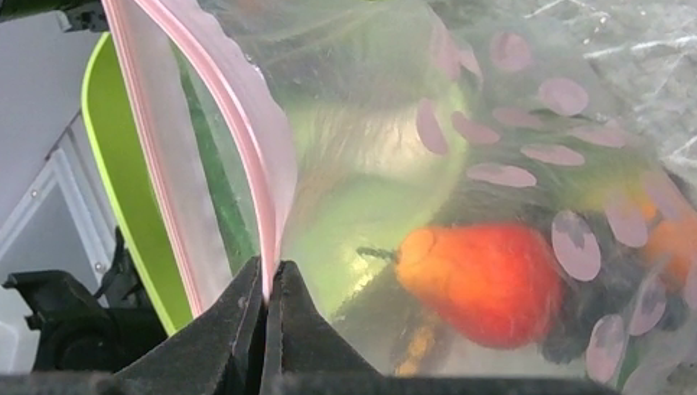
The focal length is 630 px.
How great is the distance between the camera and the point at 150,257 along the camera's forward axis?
494 mm

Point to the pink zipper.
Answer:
(227, 100)

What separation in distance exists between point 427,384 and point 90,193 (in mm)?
693

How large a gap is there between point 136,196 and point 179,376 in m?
0.484

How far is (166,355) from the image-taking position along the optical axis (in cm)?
8.6

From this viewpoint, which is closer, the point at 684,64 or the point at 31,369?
the point at 684,64

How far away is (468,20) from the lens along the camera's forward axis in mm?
457

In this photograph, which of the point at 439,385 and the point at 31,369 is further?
the point at 31,369

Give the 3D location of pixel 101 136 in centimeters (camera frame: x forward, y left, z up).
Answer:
(54.9, 22.4, 5.5)

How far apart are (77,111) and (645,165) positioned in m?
0.591

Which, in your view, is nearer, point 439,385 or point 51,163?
point 439,385

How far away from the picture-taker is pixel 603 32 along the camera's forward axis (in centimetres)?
40.6

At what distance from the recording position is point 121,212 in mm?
509

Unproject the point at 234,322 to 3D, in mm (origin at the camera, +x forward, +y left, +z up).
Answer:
(99, 18, -20)

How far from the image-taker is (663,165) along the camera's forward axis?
0.376 meters

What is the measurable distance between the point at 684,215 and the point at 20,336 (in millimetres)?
429

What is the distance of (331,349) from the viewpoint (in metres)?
0.089

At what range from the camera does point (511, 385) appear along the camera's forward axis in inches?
1.35
